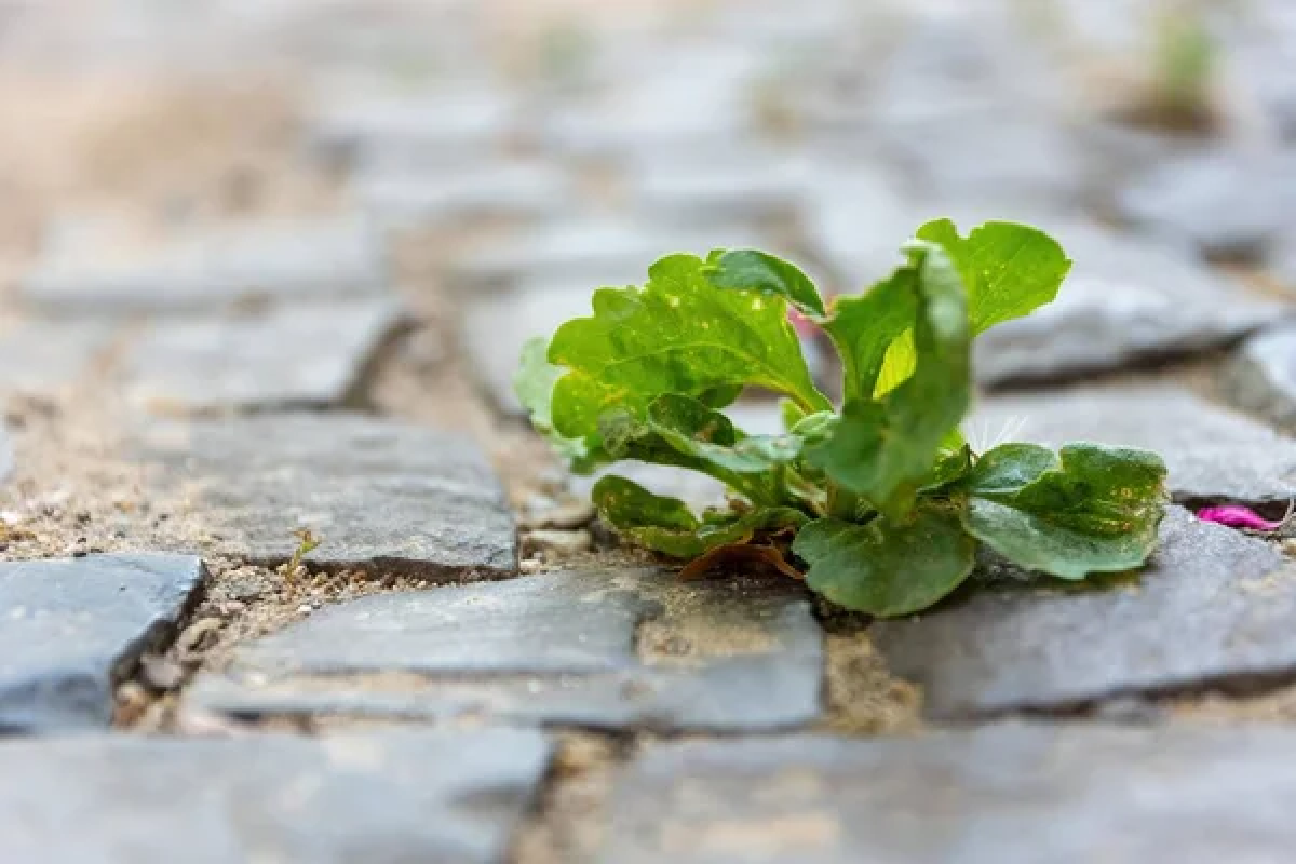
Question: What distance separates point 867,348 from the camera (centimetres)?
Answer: 34.5

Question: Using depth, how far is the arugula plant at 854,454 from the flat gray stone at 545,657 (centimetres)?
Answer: 5.8

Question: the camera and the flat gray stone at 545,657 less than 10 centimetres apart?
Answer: no

